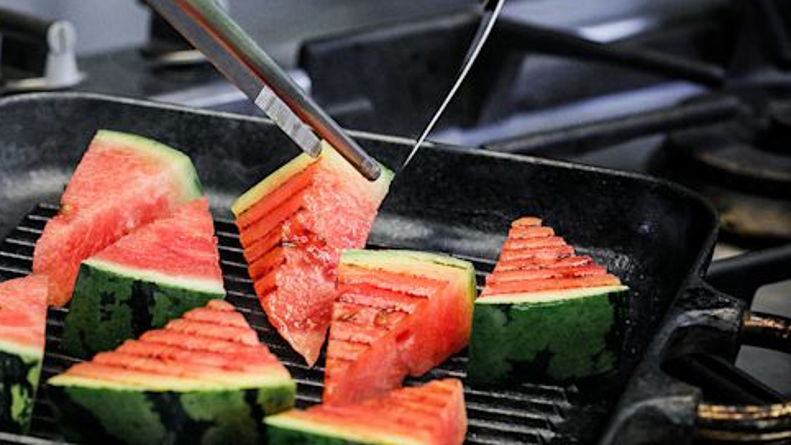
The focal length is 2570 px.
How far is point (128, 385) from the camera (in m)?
0.824
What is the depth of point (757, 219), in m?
1.123
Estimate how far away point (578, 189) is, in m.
0.989
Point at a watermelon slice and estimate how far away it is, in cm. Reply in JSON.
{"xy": [178, 389], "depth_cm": 82.3}
